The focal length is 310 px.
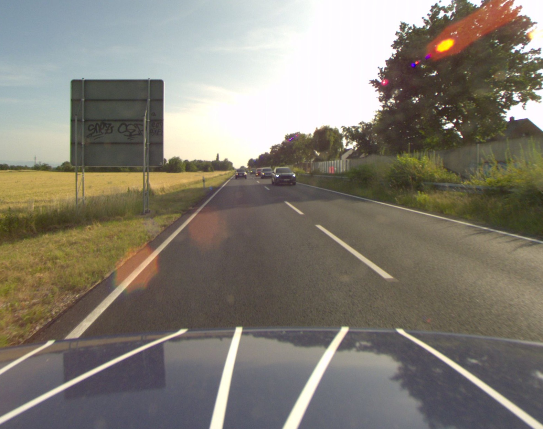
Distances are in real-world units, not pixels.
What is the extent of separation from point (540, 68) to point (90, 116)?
45059mm

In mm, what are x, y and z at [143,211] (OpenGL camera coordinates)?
(-5084, 118, -11935)

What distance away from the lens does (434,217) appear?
10.2 metres

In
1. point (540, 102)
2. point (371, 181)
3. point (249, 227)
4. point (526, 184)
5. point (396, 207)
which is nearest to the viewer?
point (249, 227)

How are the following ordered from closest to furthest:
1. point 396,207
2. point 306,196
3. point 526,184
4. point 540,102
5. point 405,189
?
1. point 526,184
2. point 396,207
3. point 405,189
4. point 306,196
5. point 540,102

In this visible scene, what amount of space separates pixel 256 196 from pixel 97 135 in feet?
29.9

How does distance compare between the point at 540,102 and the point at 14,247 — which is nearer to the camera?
the point at 14,247

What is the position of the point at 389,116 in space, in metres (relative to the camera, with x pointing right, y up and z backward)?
(16.88, 14.28, -46.04)

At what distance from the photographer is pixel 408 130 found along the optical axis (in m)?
46.0

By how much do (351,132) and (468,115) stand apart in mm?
30841

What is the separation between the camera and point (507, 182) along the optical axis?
418 inches

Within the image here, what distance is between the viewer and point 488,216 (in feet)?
31.1

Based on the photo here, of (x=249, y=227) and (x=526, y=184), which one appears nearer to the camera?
(x=249, y=227)

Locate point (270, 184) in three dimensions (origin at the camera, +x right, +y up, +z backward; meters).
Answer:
(-0.25, 2.74, -28.58)

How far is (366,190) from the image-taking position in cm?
1814

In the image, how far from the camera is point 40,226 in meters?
9.76

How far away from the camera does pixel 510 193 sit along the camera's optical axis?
10.4m

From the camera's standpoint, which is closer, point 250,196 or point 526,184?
point 526,184

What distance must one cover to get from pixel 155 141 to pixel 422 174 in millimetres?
11861

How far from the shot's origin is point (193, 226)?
904 cm

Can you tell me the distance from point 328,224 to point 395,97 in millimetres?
32210

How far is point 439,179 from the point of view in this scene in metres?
14.1

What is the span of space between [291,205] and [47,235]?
8942 mm
